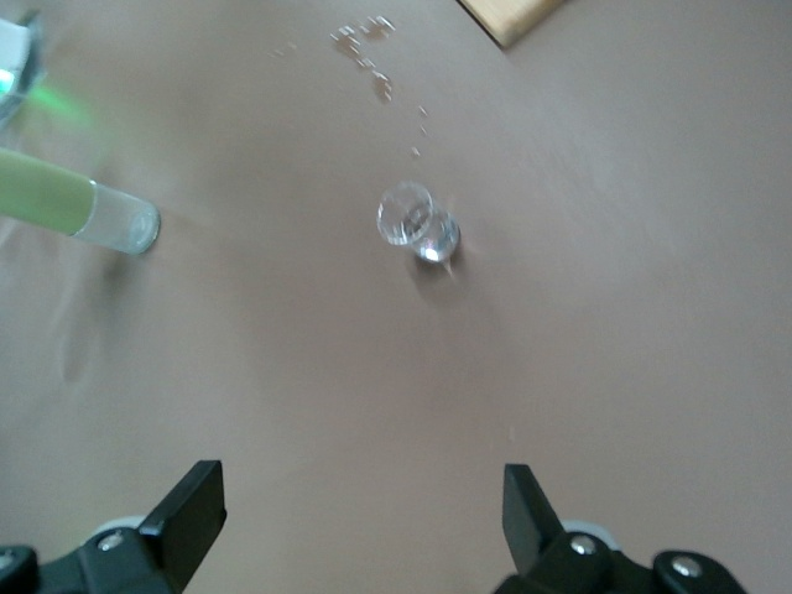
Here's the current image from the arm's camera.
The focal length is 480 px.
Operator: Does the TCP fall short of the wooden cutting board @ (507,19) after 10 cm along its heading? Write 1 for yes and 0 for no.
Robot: 1
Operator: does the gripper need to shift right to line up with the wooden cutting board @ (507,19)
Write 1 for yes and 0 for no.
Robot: 1
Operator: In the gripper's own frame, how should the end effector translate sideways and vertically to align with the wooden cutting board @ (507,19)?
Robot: 10.6 cm right / 26.8 cm up
